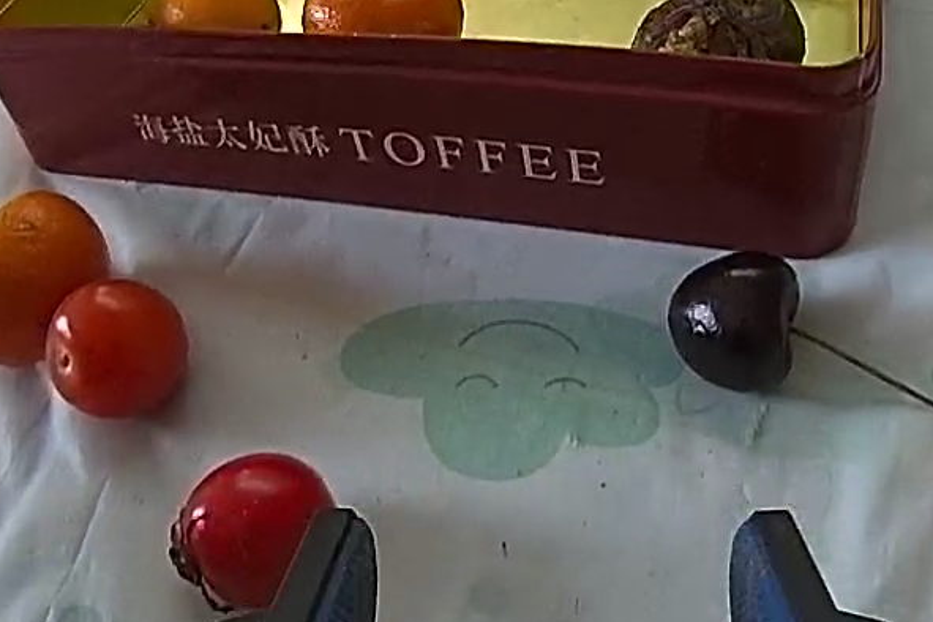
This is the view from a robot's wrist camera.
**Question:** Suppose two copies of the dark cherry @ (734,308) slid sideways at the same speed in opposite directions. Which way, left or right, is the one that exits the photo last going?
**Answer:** left

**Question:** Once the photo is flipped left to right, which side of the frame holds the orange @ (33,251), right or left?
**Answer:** right

